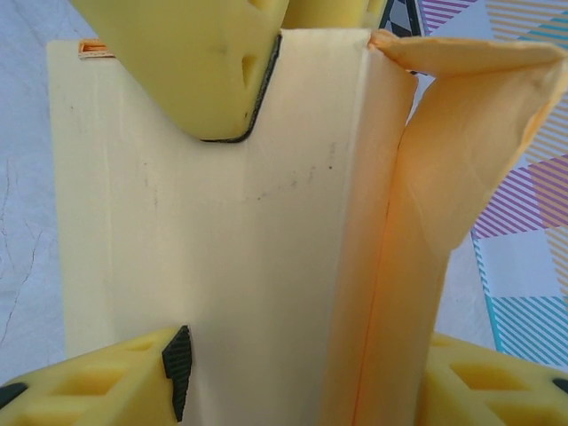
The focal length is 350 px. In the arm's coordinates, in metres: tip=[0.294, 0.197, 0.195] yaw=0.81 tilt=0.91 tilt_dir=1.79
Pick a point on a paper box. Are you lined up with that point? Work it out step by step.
Paper box: pixel (298, 241)
Spot straight below the gripper: (285, 345)
Offset right in the image: about -0.014 m (measured in the arm's xy plane; from this camera angle, the point appears right of the landing spot)
Offset up in the image: about 0.022 m
Image right, in the arm's axes = (cos(yaw), sin(yaw)) = (cos(0.81), sin(0.81)) = (0.689, 0.724)
Image up, in the arm's axes = (-sin(yaw), cos(yaw)) = (-0.724, 0.689)
Move = offset right * image right + offset up * image up = -0.014 * (0.689, 0.724) + 0.022 * (-0.724, 0.689) = (-0.026, 0.005) m
Goal = tip + move = (0.294, 0.197) + (-0.026, 0.005) = (0.268, 0.202) m
Distance to move = sqrt((-0.026)^2 + 0.005^2) = 0.026 m
Lined up (within 0.02 m)? 0.026 >= 0.02, so no
